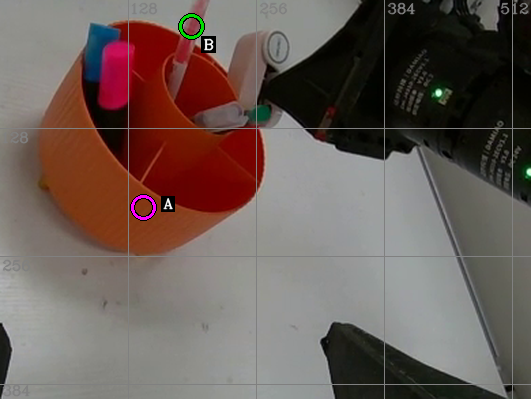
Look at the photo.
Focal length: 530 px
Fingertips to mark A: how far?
0.190m
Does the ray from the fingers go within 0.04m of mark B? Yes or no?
yes
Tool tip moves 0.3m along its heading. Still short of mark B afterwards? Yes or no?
no
